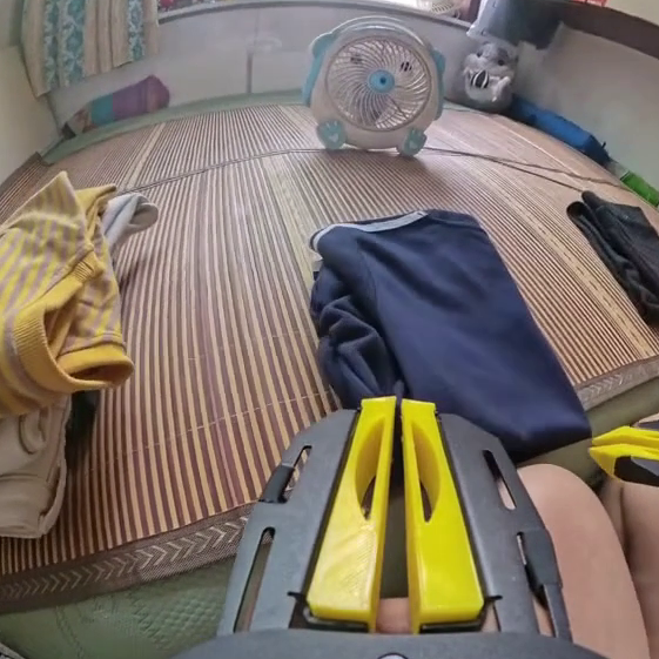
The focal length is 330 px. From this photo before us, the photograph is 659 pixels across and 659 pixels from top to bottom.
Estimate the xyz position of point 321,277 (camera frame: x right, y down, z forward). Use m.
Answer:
(-0.011, -0.062, 0.404)

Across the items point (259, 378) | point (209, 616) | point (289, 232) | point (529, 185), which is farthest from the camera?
point (529, 185)

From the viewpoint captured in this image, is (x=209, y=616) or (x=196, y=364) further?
(x=196, y=364)

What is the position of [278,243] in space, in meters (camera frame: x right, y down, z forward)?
(-0.073, -0.122, 0.473)

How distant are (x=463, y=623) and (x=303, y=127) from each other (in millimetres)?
1117

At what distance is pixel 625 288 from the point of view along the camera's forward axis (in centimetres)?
46.5

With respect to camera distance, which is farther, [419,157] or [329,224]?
[419,157]

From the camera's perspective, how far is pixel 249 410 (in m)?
0.303

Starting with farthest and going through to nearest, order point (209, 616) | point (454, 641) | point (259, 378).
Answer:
point (259, 378) > point (209, 616) > point (454, 641)

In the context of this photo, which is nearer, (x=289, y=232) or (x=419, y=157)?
(x=289, y=232)

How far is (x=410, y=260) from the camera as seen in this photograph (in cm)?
44.7

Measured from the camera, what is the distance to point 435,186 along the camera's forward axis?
0.661 metres

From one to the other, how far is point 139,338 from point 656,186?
197.2cm

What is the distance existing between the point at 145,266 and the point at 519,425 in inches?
21.13

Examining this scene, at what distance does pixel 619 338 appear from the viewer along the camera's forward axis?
0.386 meters

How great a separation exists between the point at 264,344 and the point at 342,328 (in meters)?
0.083

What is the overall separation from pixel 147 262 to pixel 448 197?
541 millimetres

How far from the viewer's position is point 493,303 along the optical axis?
1.342 ft

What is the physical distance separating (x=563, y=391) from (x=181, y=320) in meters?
0.457

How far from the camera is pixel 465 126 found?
3.801ft

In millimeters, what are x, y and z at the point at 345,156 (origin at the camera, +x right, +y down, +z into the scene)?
(22, -405, 742)

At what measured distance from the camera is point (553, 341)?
1.249 ft

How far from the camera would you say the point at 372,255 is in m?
0.445
